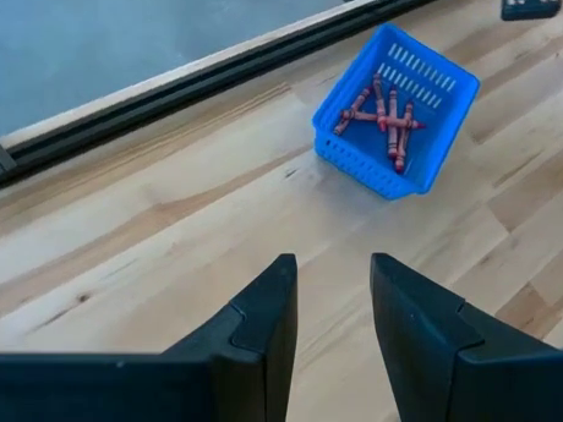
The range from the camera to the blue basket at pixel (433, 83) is 40.9 centimeters.
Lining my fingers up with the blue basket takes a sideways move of 12.6 centimeters right.
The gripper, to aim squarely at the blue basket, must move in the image up.
